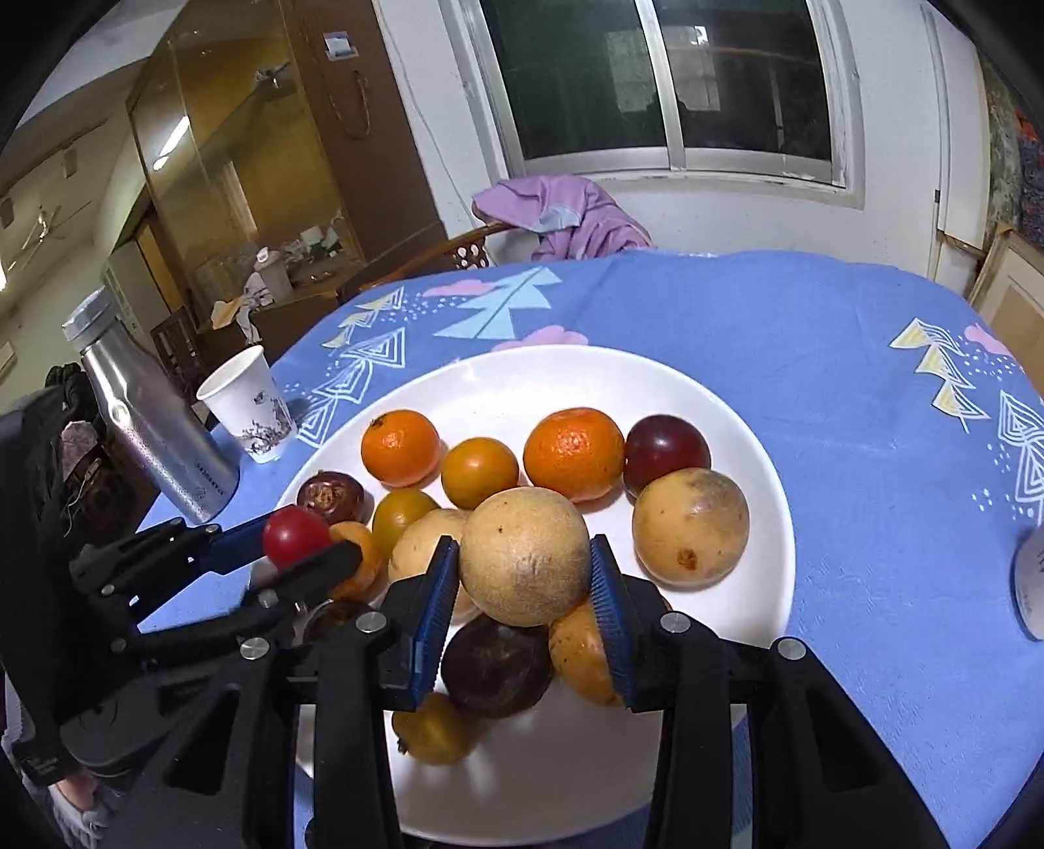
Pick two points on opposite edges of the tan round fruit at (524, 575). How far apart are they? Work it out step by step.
True size ≈ 4.4 cm
Edge pixels: (524, 486), (524, 627)
Size in the image = 627 - 486 = 141 px
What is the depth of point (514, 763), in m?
0.111
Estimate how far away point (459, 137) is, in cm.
100.4
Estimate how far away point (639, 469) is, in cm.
16.5
